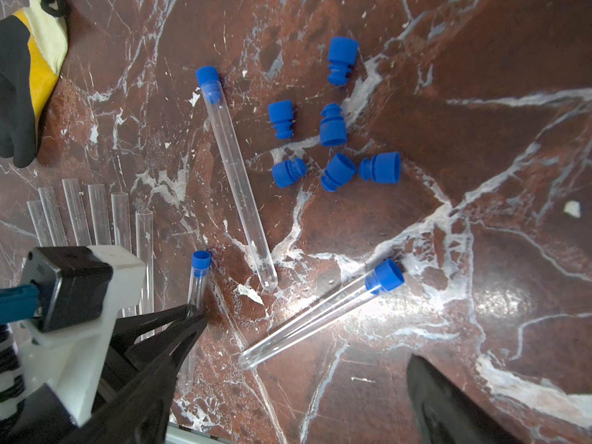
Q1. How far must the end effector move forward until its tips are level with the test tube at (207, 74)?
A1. 14.2 centimetres

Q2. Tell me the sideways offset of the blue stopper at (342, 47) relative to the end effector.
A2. 2.8 centimetres right

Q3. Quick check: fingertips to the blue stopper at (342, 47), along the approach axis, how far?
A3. 9.8 centimetres

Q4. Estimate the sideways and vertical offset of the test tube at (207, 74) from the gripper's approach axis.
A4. 6.1 centimetres left; 9.7 centimetres up

